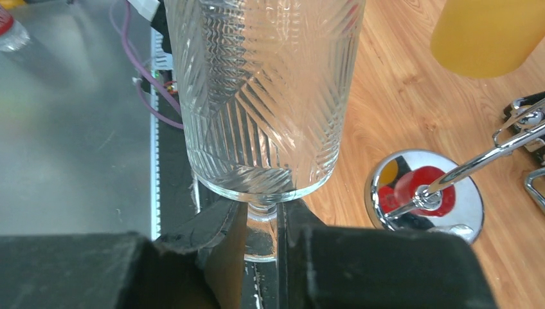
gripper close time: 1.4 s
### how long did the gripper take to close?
The gripper took 1.4 s to close.

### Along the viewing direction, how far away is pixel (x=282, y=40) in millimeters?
73

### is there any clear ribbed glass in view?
Yes, there's a clear glass with a ribbed pattern near the top of the view.

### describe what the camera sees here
A black gripper is at the bottom with a clear patterned glass just beyond it, a grey surface with a purple cable on the left, and a wood-look surface on the right with a shiny round metal base and a yellow-orange object.

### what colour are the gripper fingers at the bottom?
The gripper fingers are black.

